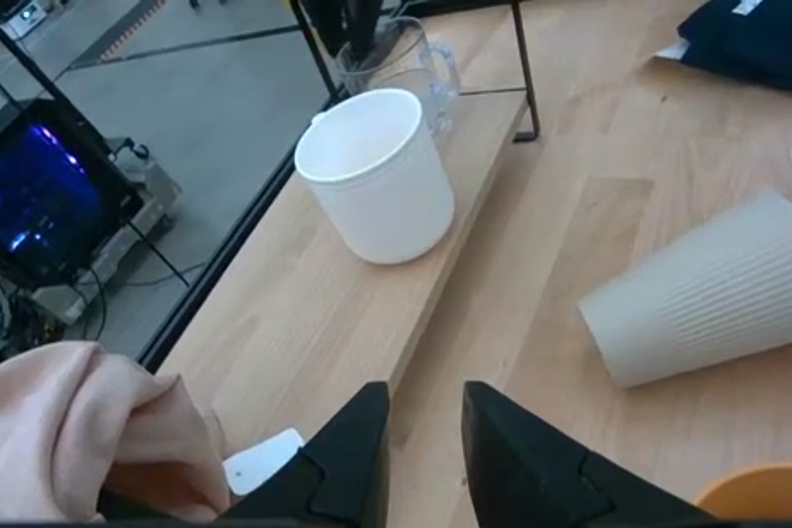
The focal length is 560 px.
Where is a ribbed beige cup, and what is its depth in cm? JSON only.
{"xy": [739, 292], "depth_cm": 26.4}
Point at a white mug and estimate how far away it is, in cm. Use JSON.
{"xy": [369, 168], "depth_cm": 31.8}
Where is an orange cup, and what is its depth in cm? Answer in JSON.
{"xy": [780, 491], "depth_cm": 18.5}
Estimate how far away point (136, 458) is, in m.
0.209
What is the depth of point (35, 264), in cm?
202.7
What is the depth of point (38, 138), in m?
1.961
